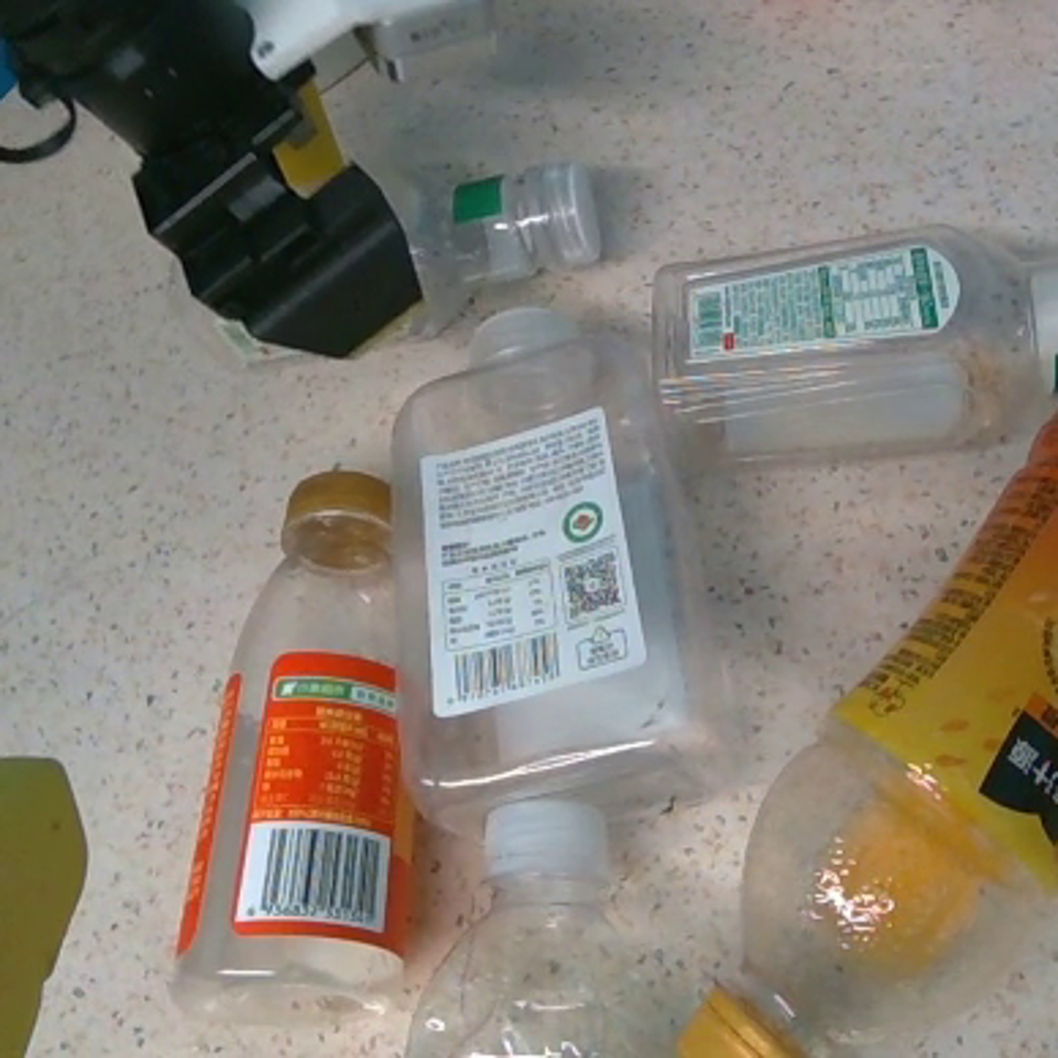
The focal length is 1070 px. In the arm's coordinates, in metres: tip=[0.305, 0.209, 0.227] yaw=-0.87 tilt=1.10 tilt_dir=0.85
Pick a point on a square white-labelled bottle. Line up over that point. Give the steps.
Square white-labelled bottle: at (530, 568)
Where the gripper would land: (833, 1023)
Error right in the image ≈ -0.067 m
Error up in the image ≈ 0.114 m
Image right, in the arm's axes = (cos(yaw), sin(yaw)) = (cos(-0.87), sin(-0.87)) = (0.645, -0.764)
Image up, in the arm's axes = (-sin(yaw), cos(yaw)) = (0.764, 0.645)
Move = error right × image right + error up × image up = -0.067 × (0.645, -0.764) + 0.114 × (0.764, 0.645) = (0.044, 0.125) m
Target = tip + move = (0.305, 0.209) + (0.044, 0.125) = (0.349, 0.334) m
Length of the move = √(0.044² + 0.125²) = 0.133 m
Lined up to begin with (within 0.02 m)? 0.133 ≥ 0.02, so no
